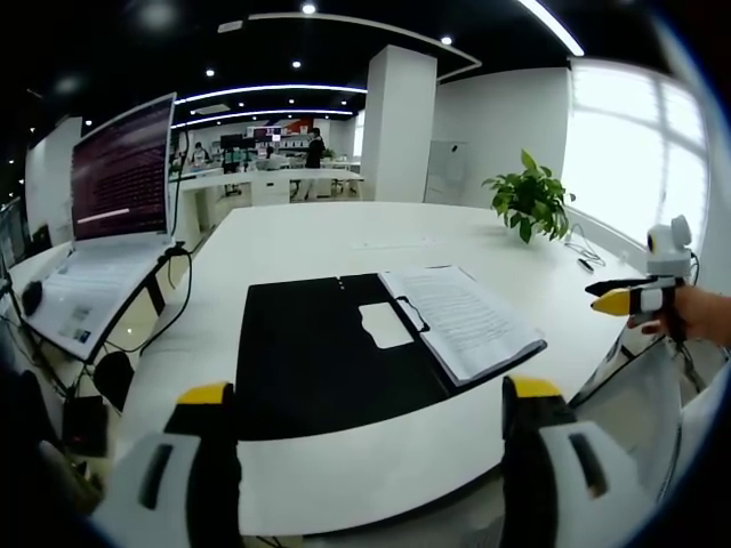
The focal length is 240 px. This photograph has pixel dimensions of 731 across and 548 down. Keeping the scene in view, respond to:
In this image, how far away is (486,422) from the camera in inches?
8.67

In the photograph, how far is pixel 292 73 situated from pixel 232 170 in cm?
252.0

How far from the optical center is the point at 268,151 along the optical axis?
13.461 ft

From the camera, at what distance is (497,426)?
213 millimetres

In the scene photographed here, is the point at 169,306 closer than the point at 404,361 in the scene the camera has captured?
No

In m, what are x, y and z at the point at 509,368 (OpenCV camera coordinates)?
(0.214, 0.143, 0.296)

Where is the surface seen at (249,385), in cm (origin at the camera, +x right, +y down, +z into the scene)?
(-14.7, 13.9, 25.0)

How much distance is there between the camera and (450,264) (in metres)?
0.603

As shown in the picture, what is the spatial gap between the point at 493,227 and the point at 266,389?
1.132 metres

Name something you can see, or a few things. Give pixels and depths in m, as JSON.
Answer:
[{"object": "folder", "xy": [310, 355], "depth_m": 0.308}, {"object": "potted plant", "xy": [531, 200], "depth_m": 0.747}]

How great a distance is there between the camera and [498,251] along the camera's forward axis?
2.394 feet

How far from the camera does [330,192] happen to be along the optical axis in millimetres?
4935

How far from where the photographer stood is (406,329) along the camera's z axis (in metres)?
0.369

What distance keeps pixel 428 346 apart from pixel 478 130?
348.4cm

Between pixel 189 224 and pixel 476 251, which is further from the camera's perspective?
pixel 189 224

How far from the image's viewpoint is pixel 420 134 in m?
2.698

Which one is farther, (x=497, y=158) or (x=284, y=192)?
(x=497, y=158)

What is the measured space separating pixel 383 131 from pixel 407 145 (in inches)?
14.77
